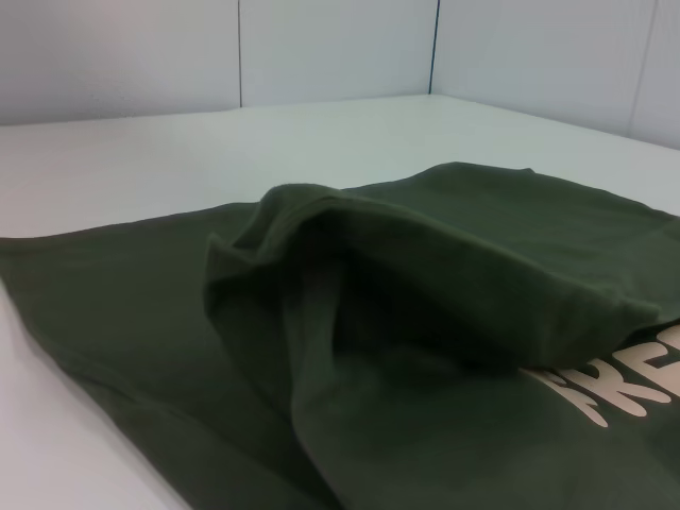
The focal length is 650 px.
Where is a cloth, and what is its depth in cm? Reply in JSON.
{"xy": [258, 390], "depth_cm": 31.1}
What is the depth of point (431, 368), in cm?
32.3
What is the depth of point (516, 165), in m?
0.73
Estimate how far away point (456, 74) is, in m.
1.14
